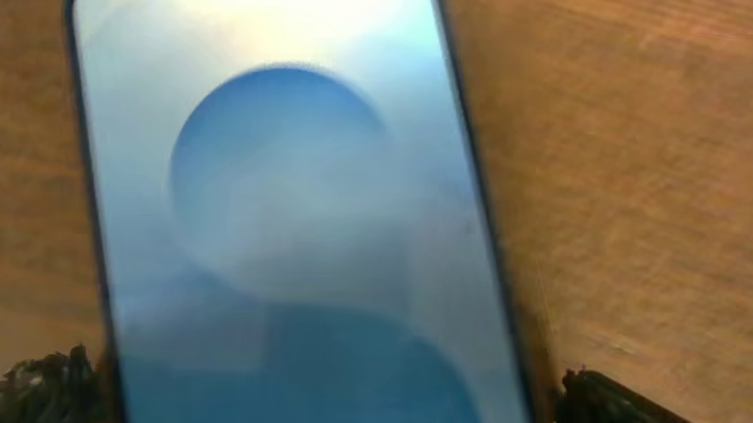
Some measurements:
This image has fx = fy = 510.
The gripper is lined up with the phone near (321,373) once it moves 0.2 cm left and 0.2 cm up.
